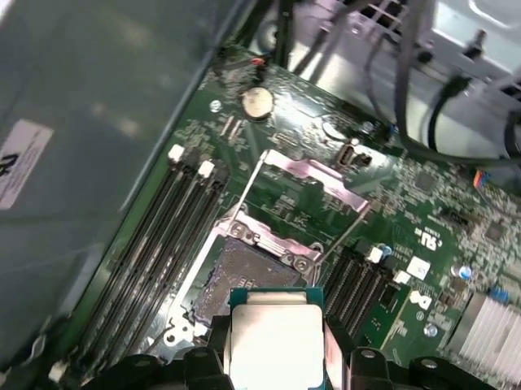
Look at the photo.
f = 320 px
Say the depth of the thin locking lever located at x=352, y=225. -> 21.1 cm.
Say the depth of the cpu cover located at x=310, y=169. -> 21.2 cm.
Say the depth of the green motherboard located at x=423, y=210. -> 21.4 cm.
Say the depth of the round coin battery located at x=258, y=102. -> 20.6 cm.
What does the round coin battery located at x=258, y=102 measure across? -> 2.1 cm.
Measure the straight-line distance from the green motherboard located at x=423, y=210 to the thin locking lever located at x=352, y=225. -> 5.0 cm.
